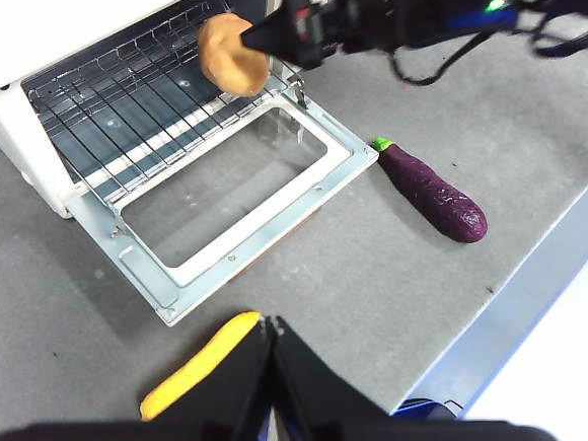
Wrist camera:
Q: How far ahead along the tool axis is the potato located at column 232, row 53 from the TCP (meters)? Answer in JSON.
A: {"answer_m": 0.369}
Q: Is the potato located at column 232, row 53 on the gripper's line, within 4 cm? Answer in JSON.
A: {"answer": false}
